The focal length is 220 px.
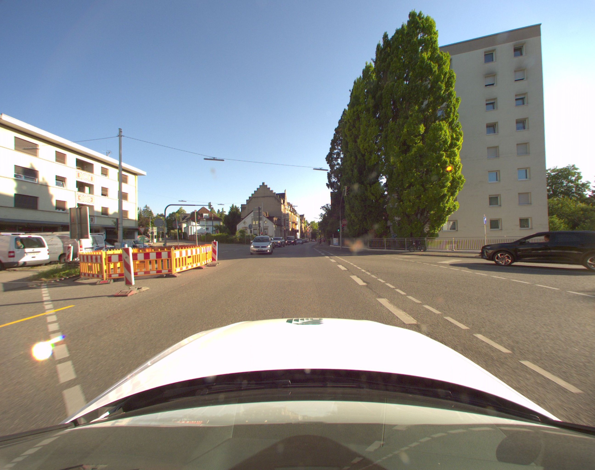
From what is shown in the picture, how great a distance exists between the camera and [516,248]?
410 inches

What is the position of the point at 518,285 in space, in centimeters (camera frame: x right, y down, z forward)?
(600, 141, 616)

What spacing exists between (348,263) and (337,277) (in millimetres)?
3810

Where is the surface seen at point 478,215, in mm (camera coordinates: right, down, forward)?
(20530, -2092, 25897)

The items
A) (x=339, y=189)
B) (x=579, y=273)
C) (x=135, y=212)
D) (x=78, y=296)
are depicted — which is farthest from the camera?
(x=339, y=189)

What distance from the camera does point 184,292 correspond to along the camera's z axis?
6.06m

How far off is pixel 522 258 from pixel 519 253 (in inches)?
9.6

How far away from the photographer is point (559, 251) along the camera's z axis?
940 cm

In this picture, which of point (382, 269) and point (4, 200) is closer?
point (382, 269)

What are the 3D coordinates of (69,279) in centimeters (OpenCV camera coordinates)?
(-984, 191, 945)

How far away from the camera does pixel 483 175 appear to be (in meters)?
25.8

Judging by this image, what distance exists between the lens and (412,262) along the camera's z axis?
39.3 feet

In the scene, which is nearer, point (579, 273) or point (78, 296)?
point (78, 296)

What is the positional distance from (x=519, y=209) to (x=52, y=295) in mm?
36748

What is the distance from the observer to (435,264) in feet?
37.0

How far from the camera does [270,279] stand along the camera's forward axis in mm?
7731

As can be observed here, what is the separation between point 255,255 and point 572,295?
15762 millimetres

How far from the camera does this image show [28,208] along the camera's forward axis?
74.3ft

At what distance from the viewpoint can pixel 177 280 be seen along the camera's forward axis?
7871mm

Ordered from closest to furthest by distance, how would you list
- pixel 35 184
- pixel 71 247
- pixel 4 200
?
pixel 71 247 < pixel 4 200 < pixel 35 184

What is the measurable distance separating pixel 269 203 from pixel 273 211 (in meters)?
2.81

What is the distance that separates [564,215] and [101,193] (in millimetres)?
87298

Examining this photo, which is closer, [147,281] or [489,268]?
[147,281]
